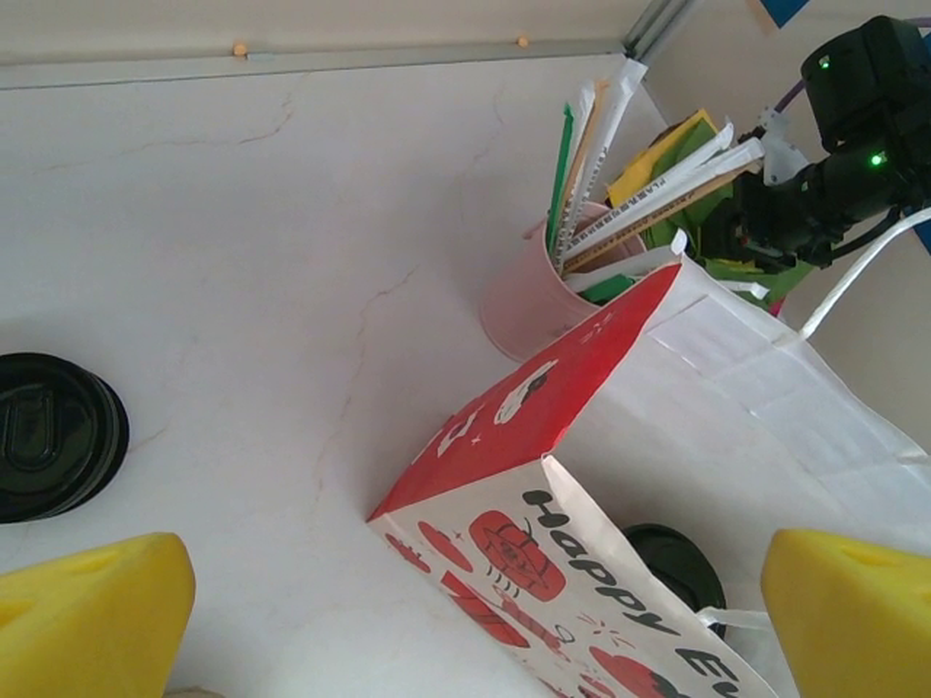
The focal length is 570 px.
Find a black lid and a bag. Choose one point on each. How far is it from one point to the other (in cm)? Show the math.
Black lid: at (63, 418), depth ≈ 31.8 cm
Bag: at (687, 407), depth ≈ 30.5 cm
Offset in the image plane ≈ 34.5 cm
Depth offset = 31.8 - 30.5 = 1.3 cm
Total distance = sqrt(offset in the image plane^2 + depth offset^2) = sqrt(34.5^2 + 1.3^2) = 34.5 cm
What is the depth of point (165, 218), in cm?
42.1
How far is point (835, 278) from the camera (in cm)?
66.7
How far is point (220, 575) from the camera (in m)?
0.352
